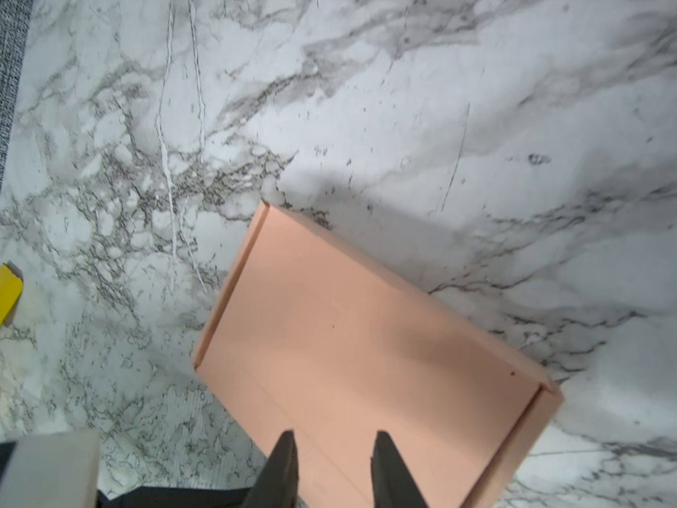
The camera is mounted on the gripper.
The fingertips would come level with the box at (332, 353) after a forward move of 57mm.
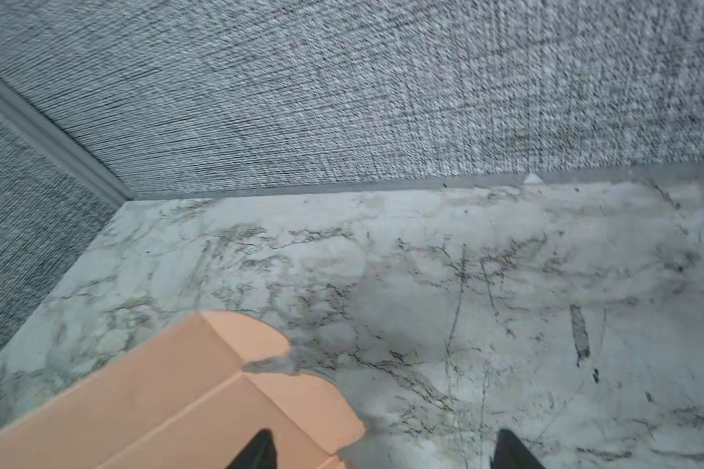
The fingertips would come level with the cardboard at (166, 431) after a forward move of 49mm.
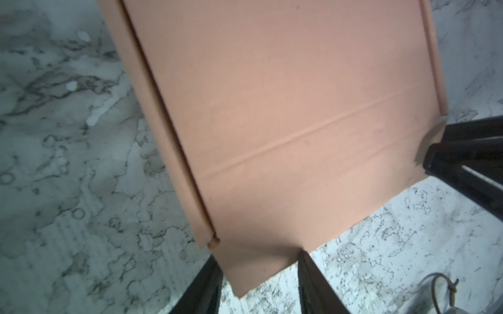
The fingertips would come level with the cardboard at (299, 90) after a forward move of 14mm.
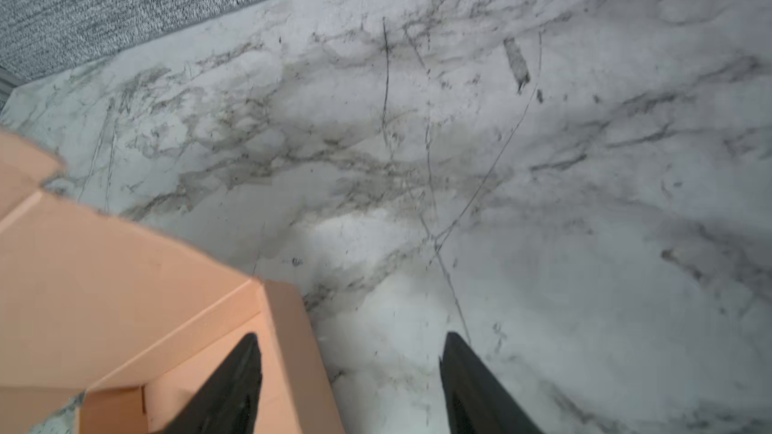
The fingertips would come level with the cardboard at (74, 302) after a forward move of 35mm.
